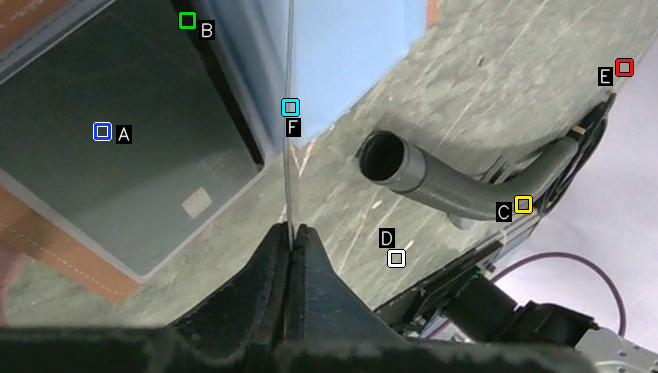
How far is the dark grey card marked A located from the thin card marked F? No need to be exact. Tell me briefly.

Estimated: 2 inches.

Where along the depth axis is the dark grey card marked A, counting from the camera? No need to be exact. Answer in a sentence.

That's 5 inches.

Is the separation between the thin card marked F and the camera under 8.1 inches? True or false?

true

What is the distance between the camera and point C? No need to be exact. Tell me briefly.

Approximately 16 inches.

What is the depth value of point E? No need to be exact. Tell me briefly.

Roughly 24 inches.

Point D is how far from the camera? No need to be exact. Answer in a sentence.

The depth is 16 inches.

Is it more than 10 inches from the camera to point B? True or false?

false

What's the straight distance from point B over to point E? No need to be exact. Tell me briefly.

Roughly 24 inches.

